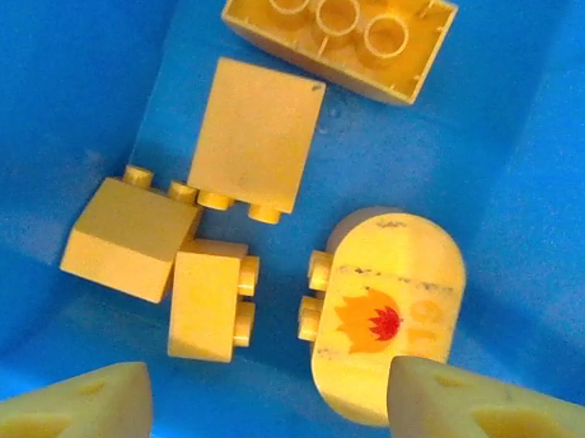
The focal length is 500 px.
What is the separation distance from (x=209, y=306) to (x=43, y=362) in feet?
0.157

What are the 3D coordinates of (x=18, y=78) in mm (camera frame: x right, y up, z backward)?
(-54, 28, -94)

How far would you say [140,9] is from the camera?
0.454 ft

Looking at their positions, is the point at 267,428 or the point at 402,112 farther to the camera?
the point at 402,112

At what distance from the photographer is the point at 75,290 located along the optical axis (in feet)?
0.540

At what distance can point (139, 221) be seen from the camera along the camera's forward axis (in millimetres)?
149

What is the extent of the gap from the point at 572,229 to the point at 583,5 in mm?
79

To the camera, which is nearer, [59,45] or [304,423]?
[59,45]

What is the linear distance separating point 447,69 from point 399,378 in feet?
0.393

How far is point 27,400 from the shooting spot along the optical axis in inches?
2.90

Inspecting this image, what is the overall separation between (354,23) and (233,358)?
0.118 meters

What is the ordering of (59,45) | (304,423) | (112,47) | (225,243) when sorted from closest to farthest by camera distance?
(59,45) → (112,47) → (304,423) → (225,243)

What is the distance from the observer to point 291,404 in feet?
0.514

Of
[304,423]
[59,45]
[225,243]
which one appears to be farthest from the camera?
[225,243]

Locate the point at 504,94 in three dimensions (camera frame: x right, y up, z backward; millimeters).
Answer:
(72, 43, -172)

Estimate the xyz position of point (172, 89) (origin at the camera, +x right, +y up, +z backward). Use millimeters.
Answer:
(-43, 46, -171)

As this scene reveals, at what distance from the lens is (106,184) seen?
6.10 inches

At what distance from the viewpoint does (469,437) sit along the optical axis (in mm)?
65

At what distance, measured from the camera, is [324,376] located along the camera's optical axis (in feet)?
0.488

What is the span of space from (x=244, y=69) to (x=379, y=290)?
0.075 m

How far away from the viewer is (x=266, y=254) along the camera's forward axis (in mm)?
177

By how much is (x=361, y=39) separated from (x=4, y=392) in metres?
0.140
